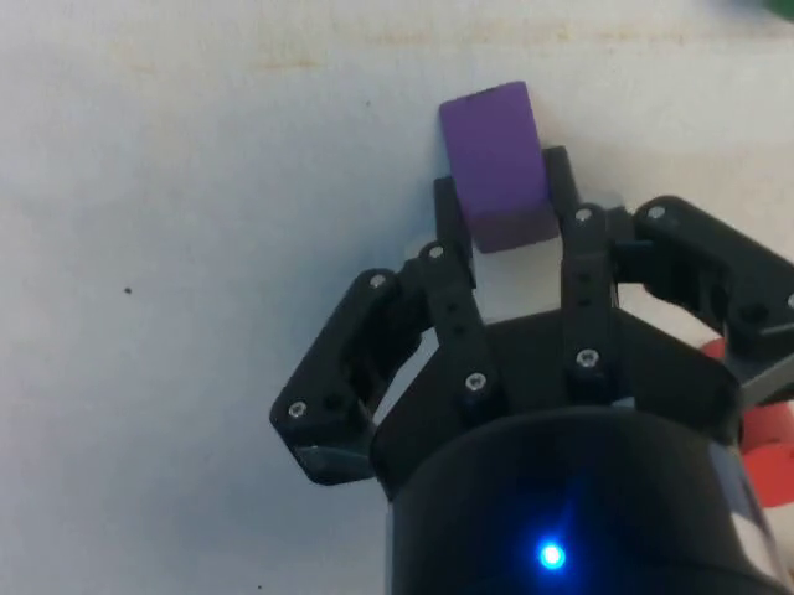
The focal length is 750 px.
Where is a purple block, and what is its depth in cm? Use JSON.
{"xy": [496, 161], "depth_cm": 23.2}
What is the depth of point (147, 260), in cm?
28.8
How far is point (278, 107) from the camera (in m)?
0.25
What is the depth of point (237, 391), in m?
0.32
